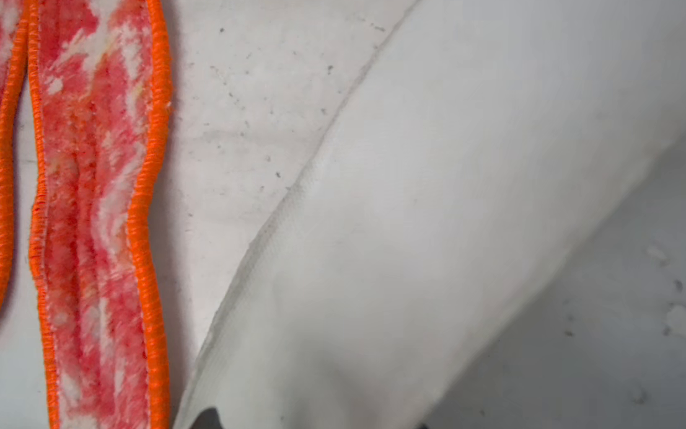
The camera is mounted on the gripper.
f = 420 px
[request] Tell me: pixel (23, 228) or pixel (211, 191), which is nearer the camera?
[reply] Pixel (211, 191)
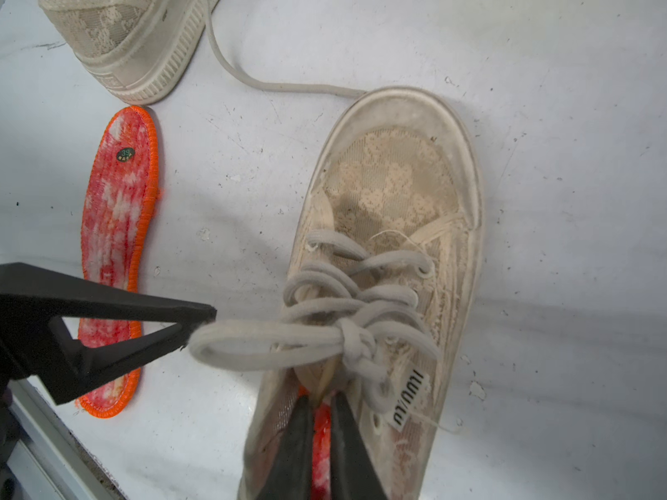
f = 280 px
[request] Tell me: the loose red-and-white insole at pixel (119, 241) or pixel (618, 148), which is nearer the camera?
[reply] Pixel (618, 148)
